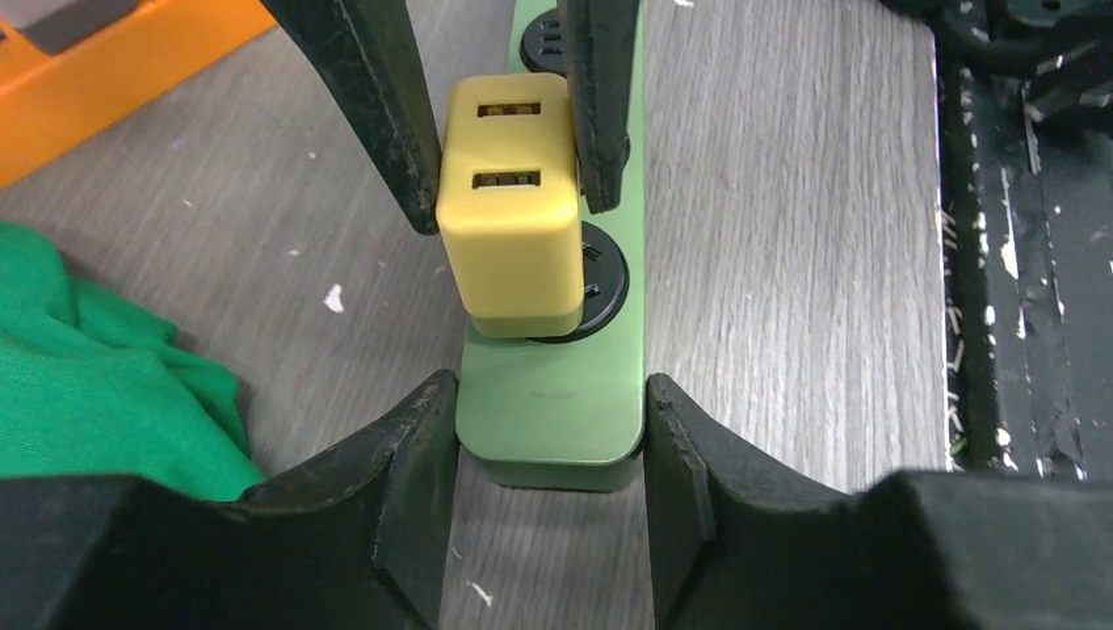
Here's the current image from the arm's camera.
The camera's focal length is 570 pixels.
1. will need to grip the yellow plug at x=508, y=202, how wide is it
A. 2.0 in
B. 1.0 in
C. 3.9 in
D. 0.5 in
B
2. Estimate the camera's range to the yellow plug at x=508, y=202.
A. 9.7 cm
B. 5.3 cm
A
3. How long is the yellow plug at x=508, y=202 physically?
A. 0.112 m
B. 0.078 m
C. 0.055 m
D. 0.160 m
C
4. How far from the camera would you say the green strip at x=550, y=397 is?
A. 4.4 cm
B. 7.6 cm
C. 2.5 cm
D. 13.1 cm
D
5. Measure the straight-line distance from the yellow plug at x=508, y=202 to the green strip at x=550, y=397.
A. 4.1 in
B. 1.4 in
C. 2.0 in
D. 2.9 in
C
